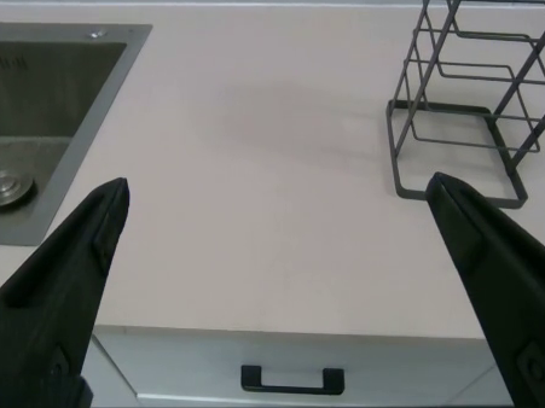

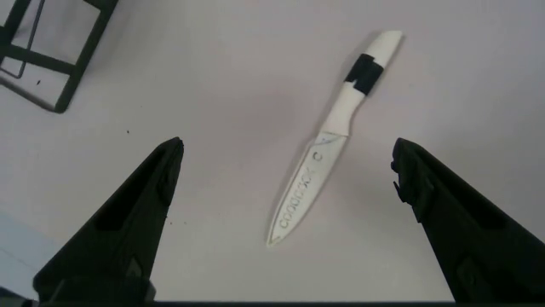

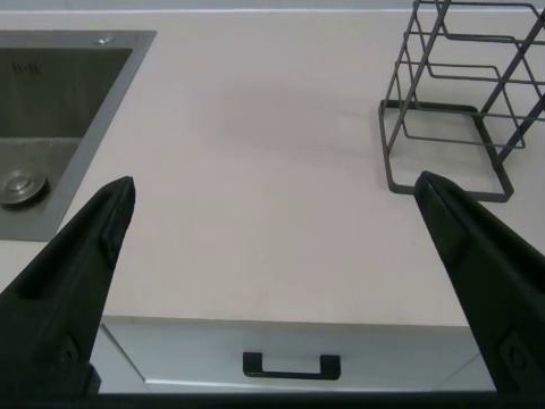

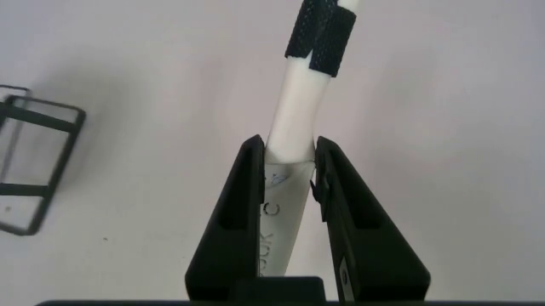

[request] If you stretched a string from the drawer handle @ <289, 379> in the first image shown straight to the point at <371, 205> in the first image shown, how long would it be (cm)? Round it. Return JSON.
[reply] {"estimate_cm": 19}
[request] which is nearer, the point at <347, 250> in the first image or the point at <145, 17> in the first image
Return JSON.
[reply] {"estimate": "point at <347, 250> in the first image"}
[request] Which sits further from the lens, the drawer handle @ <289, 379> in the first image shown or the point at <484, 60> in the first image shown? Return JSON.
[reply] {"estimate": "point at <484, 60> in the first image shown"}
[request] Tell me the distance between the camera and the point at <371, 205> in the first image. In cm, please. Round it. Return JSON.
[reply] {"estimate_cm": 37}
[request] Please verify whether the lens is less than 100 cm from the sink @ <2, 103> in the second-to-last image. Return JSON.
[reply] {"estimate": true}
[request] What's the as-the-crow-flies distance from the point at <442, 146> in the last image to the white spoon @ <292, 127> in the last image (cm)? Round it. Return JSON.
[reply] {"estimate_cm": 20}
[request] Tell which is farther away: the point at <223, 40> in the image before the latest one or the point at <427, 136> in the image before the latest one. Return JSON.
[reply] {"estimate": "point at <223, 40> in the image before the latest one"}
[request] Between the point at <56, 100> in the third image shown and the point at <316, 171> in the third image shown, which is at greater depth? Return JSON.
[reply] {"estimate": "point at <56, 100> in the third image shown"}
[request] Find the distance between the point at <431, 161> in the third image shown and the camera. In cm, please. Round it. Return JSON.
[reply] {"estimate_cm": 40}
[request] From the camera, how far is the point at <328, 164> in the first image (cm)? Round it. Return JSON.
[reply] {"estimate_cm": 40}
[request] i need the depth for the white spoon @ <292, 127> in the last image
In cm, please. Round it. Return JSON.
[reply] {"estimate_cm": 11}
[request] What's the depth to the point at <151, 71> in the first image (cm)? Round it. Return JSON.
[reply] {"estimate_cm": 52}
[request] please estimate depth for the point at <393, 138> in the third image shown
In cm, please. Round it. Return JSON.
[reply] {"estimate_cm": 39}
